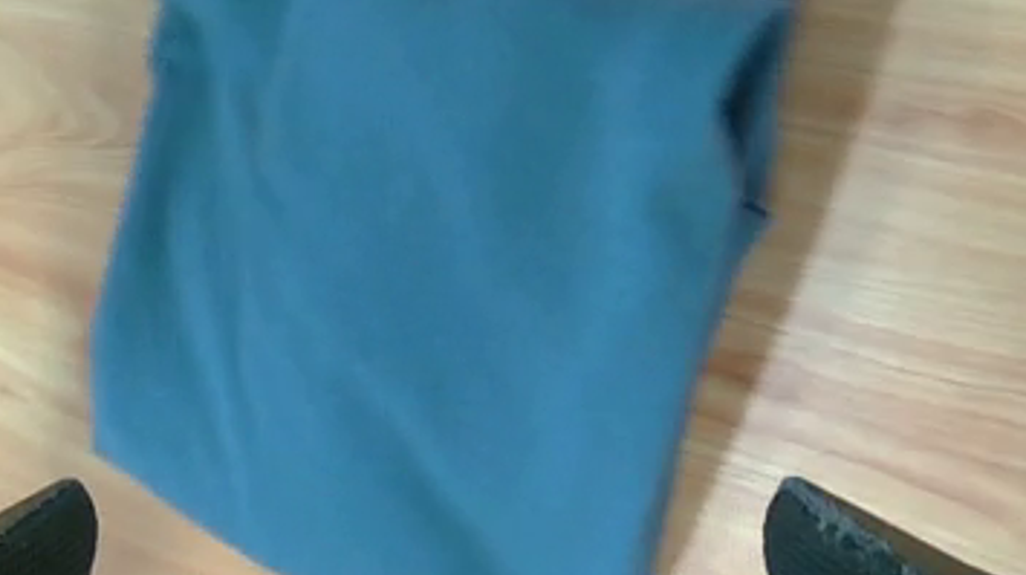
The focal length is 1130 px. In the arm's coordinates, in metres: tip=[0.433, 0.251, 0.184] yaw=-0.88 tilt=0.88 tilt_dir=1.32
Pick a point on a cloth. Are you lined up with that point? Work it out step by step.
Cloth: at (443, 212)
Where the gripper would land if it went straight down: (821, 329)
Gap right in the image: about -0.087 m
Gap up in the image: about 0.028 m
Image right, in the arm's axes = (cos(yaw), sin(yaw)) = (cos(-0.88), sin(-0.88)) = (0.637, -0.771)
Image up, in the arm's axes = (-sin(yaw), cos(yaw)) = (0.771, 0.637)
Move = gap right * image right + gap up * image up = -0.087 * (0.637, -0.771) + 0.028 * (0.771, 0.637) = (-0.034, 0.085) m
Target = tip + move = (0.433, 0.251) + (-0.034, 0.085) = (0.399, 0.336) m
Distance to move = sqrt((-0.034)^2 + 0.085^2) = 0.092 m
Lined up (within 0.02 m)? 0.092 >= 0.02, so no
